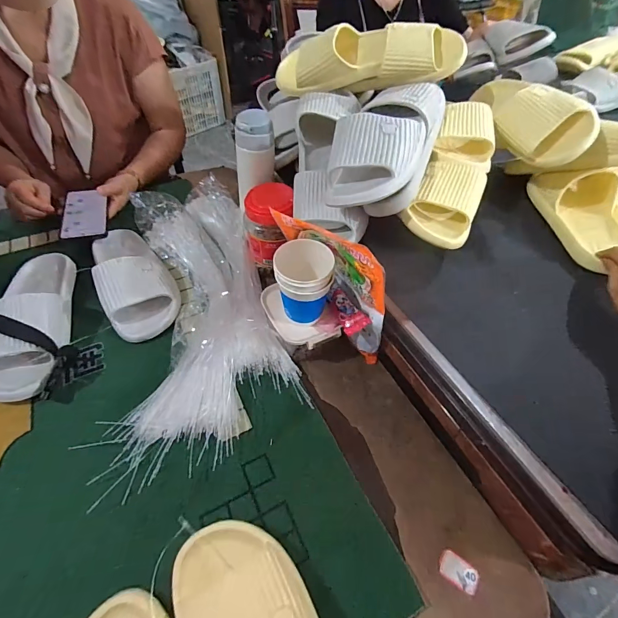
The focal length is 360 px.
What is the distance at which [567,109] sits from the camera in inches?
19.67

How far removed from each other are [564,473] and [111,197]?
0.845 metres

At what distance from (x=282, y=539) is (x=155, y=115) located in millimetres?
917

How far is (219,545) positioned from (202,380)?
17.8 centimetres

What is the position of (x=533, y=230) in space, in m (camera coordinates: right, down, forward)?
(0.353, -0.124, 0.553)

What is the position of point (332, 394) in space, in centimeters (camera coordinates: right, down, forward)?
(3.2, 11.4, 49.6)

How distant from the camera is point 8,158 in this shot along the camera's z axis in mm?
858

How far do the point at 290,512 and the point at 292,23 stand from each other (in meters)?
1.551

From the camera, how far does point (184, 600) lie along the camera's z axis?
0.337 m

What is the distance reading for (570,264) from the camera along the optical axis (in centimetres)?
50.3

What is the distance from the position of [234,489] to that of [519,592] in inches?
12.04

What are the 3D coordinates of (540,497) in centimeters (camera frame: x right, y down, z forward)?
(21.4, 17.3, 33.6)

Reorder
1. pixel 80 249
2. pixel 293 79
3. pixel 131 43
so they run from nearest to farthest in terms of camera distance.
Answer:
1. pixel 293 79
2. pixel 80 249
3. pixel 131 43

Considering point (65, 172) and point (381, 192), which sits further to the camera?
point (65, 172)

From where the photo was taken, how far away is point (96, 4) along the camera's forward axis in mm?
719

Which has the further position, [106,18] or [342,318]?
[106,18]

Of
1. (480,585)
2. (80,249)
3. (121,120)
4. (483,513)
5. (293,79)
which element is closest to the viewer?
(480,585)

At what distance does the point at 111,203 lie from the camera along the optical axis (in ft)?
2.417

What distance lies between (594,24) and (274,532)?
2.068 metres

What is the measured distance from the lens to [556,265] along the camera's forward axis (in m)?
0.504

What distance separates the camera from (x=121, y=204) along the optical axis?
2.459ft

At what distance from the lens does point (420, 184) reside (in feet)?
1.611

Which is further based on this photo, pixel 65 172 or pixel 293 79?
pixel 65 172
